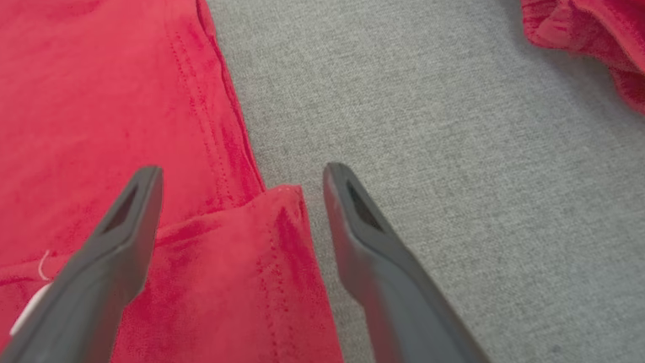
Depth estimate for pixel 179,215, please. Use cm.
Depth: 14.0 cm.

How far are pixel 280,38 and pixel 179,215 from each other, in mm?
Roughly 95 mm in a straight line.

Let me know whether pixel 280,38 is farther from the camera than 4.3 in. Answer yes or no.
yes

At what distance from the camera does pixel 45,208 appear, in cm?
Approximately 14.0 cm.

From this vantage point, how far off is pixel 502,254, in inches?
Somewhere near 5.6 in.

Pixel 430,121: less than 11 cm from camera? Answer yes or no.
no

